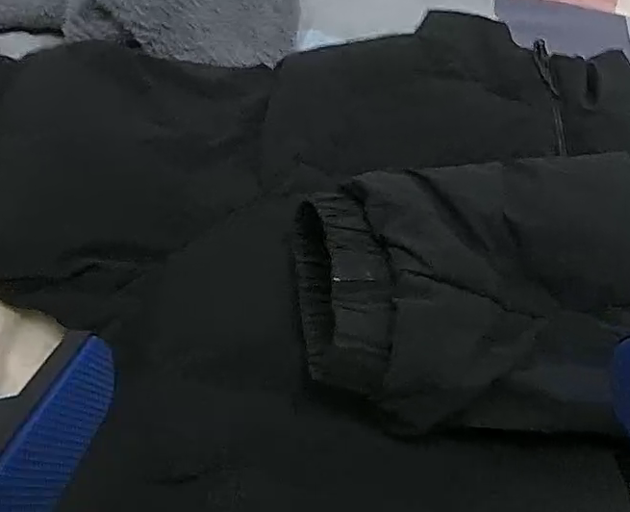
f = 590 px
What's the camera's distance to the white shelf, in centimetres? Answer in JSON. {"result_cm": null}
Point to the large black puffer jacket, then give the depth in centimetres. Answer in JSON. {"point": [368, 185], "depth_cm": 27.9}
How far does the camera sit from the cuff, in centimetres? Answer in JSON. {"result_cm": 25.9}
Which of pixel [138, 410] and pixel [49, 55] is at the front, depth-wise? Answer in JSON. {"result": "pixel [138, 410]"}
